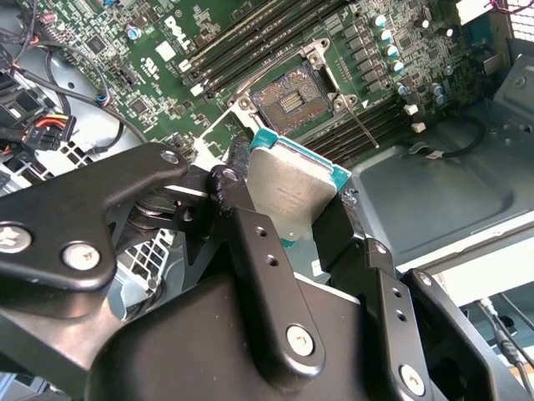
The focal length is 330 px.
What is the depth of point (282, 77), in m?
0.29
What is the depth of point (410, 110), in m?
0.29
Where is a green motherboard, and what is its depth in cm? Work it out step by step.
Location: (177, 60)
Edges: (108, 82), (480, 82)
Apparent size = 480 − 108 = 372 px
True size ≈ 33.0 cm
Depth = focal length × true size ÷ apparent size = 330 × 33.0 ÷ 372 = 29.3 cm
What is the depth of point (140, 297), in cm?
33.2
